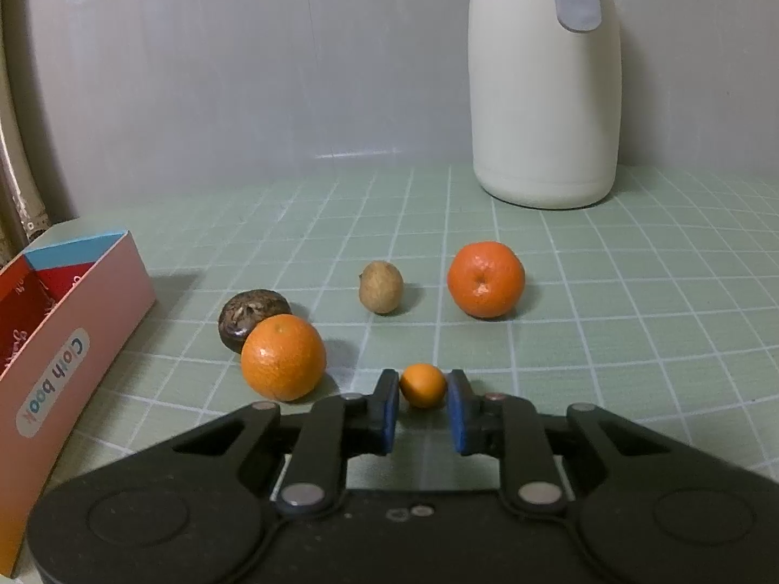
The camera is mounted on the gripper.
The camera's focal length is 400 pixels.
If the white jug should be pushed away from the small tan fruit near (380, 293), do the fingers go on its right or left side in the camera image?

left

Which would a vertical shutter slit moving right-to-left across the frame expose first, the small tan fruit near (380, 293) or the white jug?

the white jug

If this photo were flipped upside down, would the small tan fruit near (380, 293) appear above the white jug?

yes

